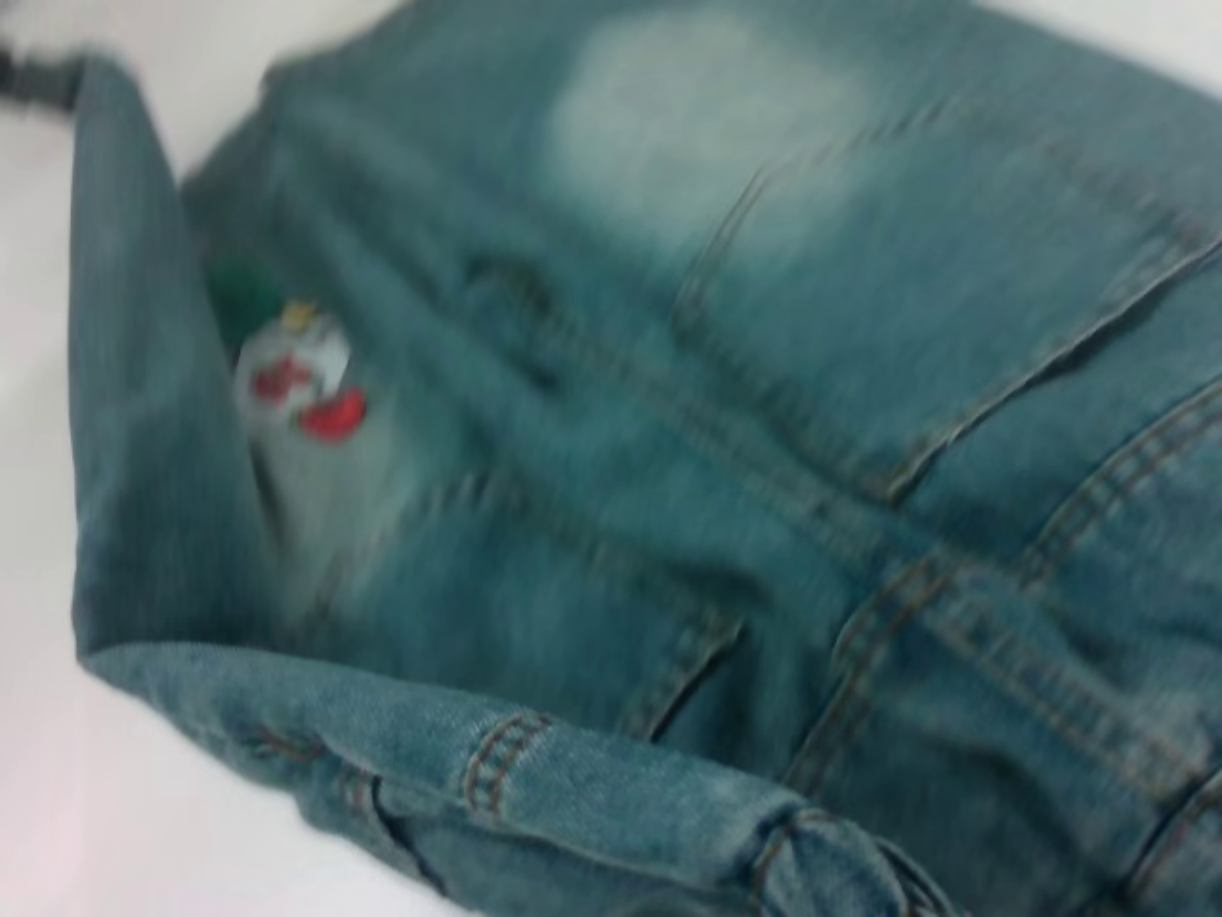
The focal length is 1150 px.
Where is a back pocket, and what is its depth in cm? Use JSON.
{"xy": [898, 277], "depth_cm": 34.3}
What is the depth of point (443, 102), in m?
0.500
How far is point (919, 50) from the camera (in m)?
0.398
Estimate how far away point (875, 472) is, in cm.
30.5
